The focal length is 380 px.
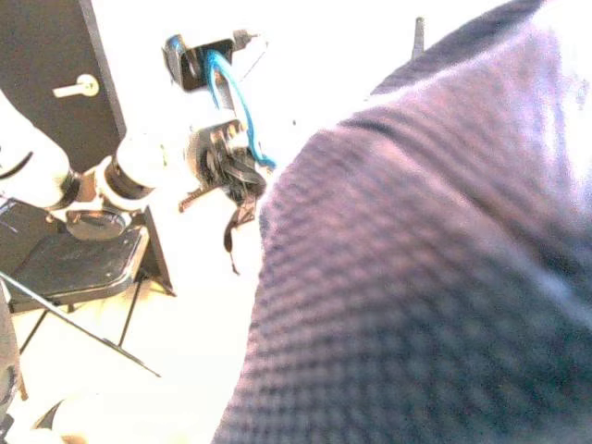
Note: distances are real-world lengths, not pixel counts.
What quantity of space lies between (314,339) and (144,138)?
351 millimetres

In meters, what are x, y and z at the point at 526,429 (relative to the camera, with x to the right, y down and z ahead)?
(0.043, 0.040, 0.070)

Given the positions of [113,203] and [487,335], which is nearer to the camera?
[487,335]

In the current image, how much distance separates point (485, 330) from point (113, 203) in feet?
1.47

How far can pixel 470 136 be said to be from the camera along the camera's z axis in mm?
82

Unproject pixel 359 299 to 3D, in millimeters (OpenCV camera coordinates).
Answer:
(14, 18, 83)

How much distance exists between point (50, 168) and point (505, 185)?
17.64 inches

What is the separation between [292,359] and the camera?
90 mm

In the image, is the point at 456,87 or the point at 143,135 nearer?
the point at 456,87

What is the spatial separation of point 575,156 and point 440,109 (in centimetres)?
3.0

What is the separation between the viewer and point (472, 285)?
2.88 inches

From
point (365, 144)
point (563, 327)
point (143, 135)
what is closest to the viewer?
point (563, 327)

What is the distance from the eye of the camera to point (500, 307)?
0.07 meters

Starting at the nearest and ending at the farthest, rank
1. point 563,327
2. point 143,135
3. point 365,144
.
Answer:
point 563,327, point 365,144, point 143,135

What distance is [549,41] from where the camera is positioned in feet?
0.28

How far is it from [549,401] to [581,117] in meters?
0.06

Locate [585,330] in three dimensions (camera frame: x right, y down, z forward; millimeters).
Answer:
(51, 20, 65)

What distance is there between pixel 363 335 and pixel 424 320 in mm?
13

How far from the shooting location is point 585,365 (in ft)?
0.21

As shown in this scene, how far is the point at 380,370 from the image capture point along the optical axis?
0.08 m

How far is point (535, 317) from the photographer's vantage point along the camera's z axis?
0.226 ft

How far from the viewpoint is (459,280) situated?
7.4 centimetres
